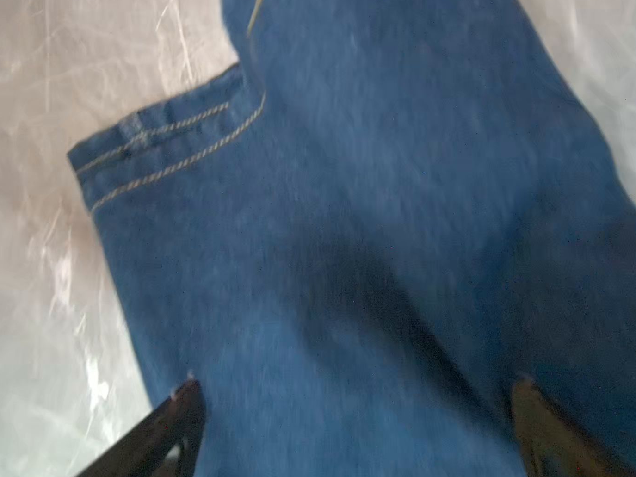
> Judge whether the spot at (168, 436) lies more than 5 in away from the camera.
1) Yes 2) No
2) No
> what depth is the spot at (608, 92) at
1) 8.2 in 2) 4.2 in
2) 4.2 in
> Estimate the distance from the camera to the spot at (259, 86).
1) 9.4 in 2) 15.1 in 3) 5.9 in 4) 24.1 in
3) 5.9 in
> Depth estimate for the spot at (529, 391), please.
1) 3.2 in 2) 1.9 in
1) 3.2 in
